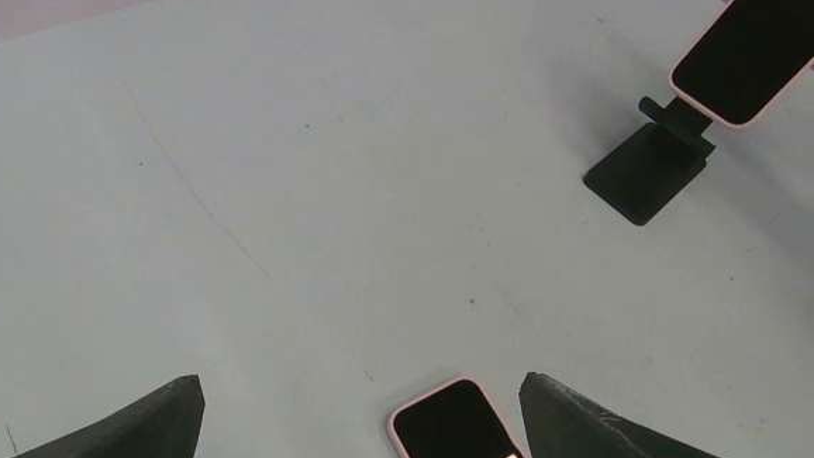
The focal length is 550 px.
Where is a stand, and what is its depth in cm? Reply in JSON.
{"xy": [649, 174], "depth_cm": 50.9}
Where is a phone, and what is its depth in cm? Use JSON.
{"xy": [751, 50], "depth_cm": 42.3}
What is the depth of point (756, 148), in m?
0.548
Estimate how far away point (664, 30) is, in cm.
62.4
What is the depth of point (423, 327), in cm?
42.5
